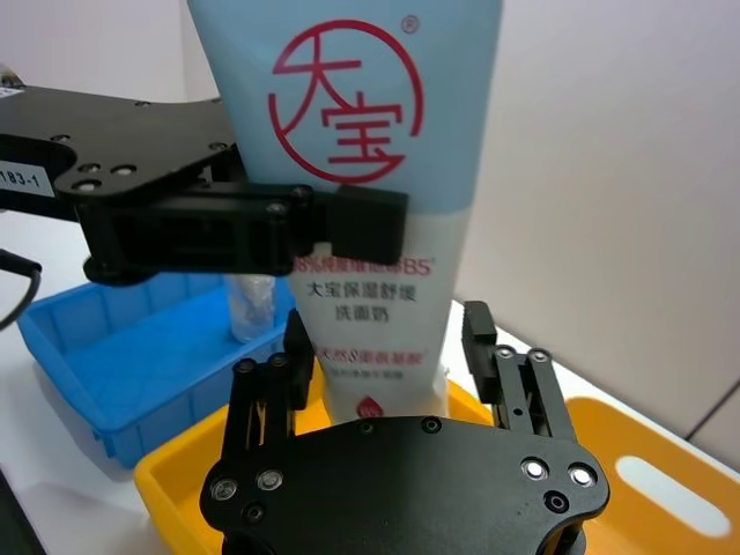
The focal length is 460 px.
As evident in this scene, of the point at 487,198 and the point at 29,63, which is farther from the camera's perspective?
the point at 29,63

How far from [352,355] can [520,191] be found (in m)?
0.437

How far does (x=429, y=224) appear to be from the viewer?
108 millimetres

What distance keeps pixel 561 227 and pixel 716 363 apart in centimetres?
20.4

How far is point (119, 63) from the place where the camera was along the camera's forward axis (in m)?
0.840

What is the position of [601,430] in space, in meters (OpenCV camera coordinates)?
(0.189, 0.127, 0.372)

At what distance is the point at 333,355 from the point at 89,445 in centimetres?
36.5

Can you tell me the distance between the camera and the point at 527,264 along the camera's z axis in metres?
0.556

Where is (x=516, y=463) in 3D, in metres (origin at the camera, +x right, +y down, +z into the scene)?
(0.035, 0.046, 0.111)

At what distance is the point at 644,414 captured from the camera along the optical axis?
525 mm

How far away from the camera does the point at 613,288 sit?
49.5 cm

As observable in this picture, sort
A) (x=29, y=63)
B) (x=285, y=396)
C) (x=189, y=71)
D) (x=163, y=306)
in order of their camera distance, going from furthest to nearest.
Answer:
(x=189, y=71)
(x=29, y=63)
(x=163, y=306)
(x=285, y=396)

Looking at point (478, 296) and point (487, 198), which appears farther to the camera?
point (478, 296)

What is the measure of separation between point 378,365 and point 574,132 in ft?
1.356

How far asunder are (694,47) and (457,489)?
43.4 cm

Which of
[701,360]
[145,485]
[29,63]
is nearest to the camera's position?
[145,485]

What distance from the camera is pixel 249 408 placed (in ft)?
0.469

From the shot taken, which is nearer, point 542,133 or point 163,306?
point 542,133

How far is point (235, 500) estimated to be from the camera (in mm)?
106

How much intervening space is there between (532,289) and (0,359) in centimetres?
58.8

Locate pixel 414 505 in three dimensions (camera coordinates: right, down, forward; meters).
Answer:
(0.009, 0.051, 0.101)

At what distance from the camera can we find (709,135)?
1.265 ft

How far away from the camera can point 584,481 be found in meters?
0.108
